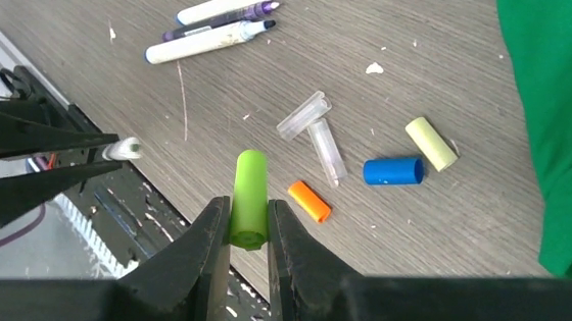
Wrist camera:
To fit around the green cap at (248, 197), the fingers should spread 0.5 in.
Looking through the camera, the green cap at (248, 197) is about 5.6 in away.
